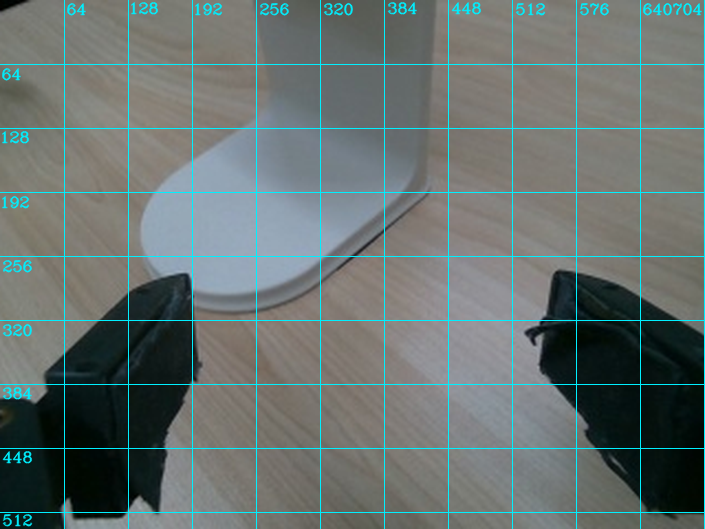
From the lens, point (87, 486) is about 0.064 m away.
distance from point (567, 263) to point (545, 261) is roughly 0.009 m
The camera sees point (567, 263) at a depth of 0.202 m.
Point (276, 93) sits 0.251 m from the camera.
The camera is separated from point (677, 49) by 0.298 m.
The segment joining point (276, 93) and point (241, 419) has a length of 0.168 m.
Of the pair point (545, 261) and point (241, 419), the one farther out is point (545, 261).
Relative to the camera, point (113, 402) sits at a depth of 0.062 m.
